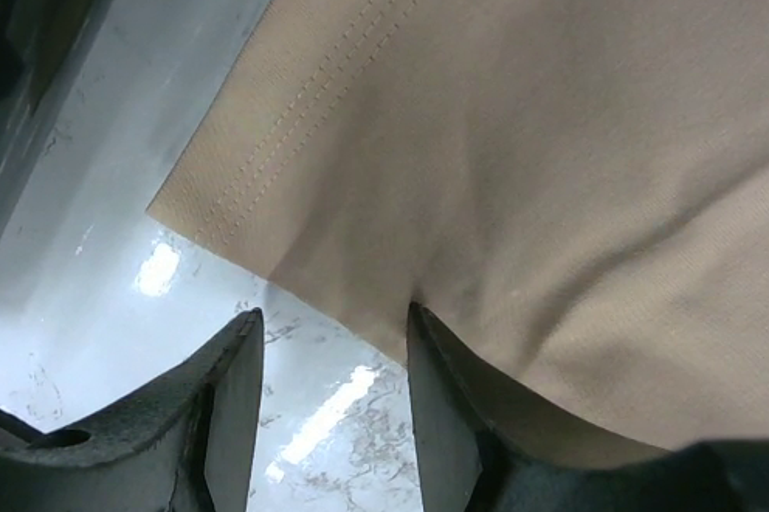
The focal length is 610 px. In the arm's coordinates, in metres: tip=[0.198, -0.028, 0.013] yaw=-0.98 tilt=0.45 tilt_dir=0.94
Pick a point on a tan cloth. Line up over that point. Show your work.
Tan cloth: pixel (521, 103)
Going straight down, the gripper lands at: (336, 310)
Offset right in the image ~ 0.039 m
Offset up in the image ~ 0.055 m
Image right, in the arm's axes = (cos(yaw), sin(yaw)) = (cos(-0.98), sin(-0.98)) = (0.557, -0.830)
Image up, in the arm's axes = (-sin(yaw), cos(yaw)) = (0.830, 0.557)
Move = offset right * image right + offset up * image up = 0.039 * (0.557, -0.830) + 0.055 * (0.830, 0.557) = (0.067, -0.002) m
Target = tip + move = (0.198, -0.028) + (0.067, -0.002) = (0.265, -0.030) m
Length of the move = sqrt(0.067**2 + (-0.002)**2) = 0.067 m
Lined up already (within 0.02 m)? 0.067 >= 0.02, so no
